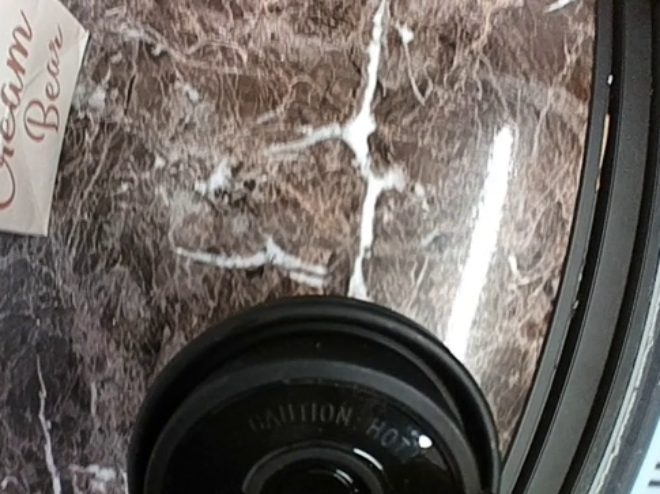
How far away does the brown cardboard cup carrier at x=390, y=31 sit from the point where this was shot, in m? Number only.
Not found.
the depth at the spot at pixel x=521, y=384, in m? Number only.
0.205
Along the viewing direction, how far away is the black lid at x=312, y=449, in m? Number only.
0.079
